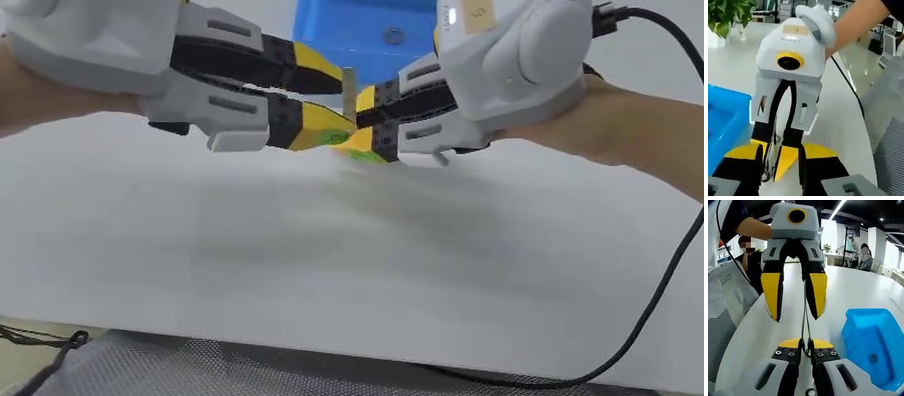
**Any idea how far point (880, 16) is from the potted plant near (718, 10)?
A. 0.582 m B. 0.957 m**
A.

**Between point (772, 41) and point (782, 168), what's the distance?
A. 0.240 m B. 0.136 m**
B.

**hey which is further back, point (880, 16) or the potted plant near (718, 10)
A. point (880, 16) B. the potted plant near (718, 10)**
B.

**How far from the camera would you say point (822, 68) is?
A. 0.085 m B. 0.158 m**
B.

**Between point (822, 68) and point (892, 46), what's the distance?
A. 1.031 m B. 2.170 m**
B.

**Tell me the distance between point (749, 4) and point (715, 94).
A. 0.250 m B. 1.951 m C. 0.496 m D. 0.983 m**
C.

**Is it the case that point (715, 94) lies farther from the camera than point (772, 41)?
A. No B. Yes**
B.

